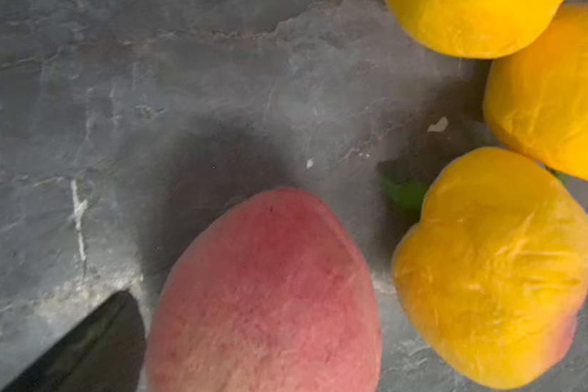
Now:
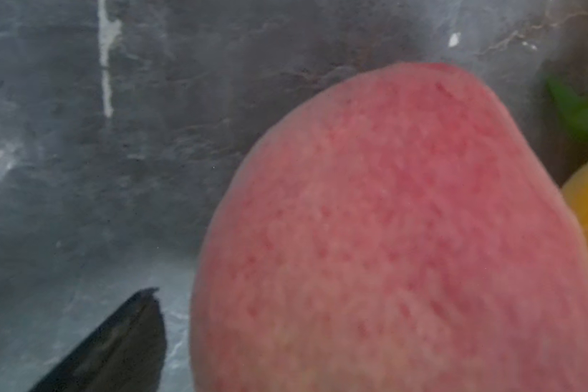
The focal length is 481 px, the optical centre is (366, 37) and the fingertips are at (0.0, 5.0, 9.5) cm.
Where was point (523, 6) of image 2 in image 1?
[354, 131]
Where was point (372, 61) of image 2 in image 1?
[254, 189]
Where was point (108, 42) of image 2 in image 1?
[80, 215]
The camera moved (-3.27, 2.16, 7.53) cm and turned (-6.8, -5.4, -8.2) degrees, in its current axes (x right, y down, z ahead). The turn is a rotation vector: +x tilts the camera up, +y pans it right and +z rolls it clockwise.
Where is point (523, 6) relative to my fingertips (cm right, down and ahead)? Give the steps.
Same point in image 1: (354, 131)
Lens distortion: small
Corrected for the turn = (354, 131) rotated by (6.8, 5.4, 8.2) degrees = (390, 74)
Parallax in x = 390 − 523 = -133 px
Pixels from centre = 390 − 366 = 24 px
Depth = (focal length × move right − pixels from centre × move ahead) ÷ parallax = (481 × (-3.27) − 24 × 7.53) ÷ (-133) = (-1572.87 − 180.72) ÷ (-133) = -1753.59 ÷ (-133) = 13.2 cm
Right of the camera = (x − centre x) × depth ÷ focal length = (523 − 366) × 13.2 ÷ 481 = 4.3 cm
Down from the camera = (y − centre y) × depth ÷ focal length = (6 − 37) × 13.2 ÷ 481 = -0.9 cm
Offset = (right, down, depth) − fingertips = (4.3, -0.9, 13.2) − (0.0, 5.0, 9.5) = (4.3, -5.9, 3.7) cm
Between the fingers? no
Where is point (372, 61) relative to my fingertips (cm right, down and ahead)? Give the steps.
Same point in image 1: (254, 189)
Lens distortion: small
Corrected for the turn = (254, 189) rotated by (6.8, 5.4, 8.2) degrees = (288, 113)
Parallax in x = 288 − 372 = -84 px
Pixels from centre = 288 − 366 = -78 px
Depth = (focal length × move right − pixels from centre × move ahead) ÷ parallax = (481 × (-3.27) − (-78) × 7.53) ÷ (-84) = (-1572.87 − (-587.34)) ÷ (-84) = -985.53 ÷ (-84) = 11.7 cm
Right of the camera = (x − centre x) × depth ÷ focal length = (372 − 366) × 11.7 ÷ 481 = 0.1 cm
Down from the camera = (y − centre y) × depth ÷ focal length = (61 − 37) × 11.7 ÷ 481 = 0.6 cm
Offset = (right, down, depth) − fingertips = (0.1, 0.6, 11.7) − (0.0, 5.0, 9.5) = (0.1, -4.4, 2.2) cm
Between the fingers? no
